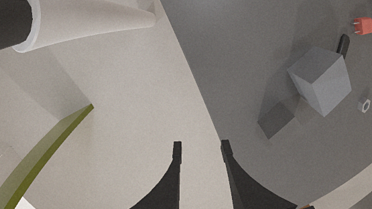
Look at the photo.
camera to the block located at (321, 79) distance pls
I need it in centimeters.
Around 13.8 cm.
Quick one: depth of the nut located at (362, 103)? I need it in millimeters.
Around 195 mm.
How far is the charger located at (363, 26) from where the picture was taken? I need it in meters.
Around 0.135 m.
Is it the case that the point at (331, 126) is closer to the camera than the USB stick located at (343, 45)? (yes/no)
No.
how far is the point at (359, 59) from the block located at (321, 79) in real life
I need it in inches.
Around 5.9 in.
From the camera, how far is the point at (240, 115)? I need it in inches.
Around 8.5 in.
